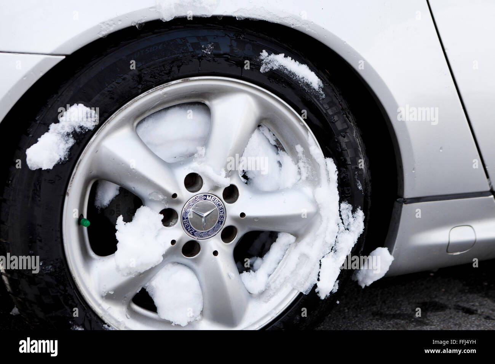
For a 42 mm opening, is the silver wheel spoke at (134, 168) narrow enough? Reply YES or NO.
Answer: NO
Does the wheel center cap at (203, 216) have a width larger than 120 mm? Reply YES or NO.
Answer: NO
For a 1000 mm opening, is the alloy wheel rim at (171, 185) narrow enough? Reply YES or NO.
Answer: YES
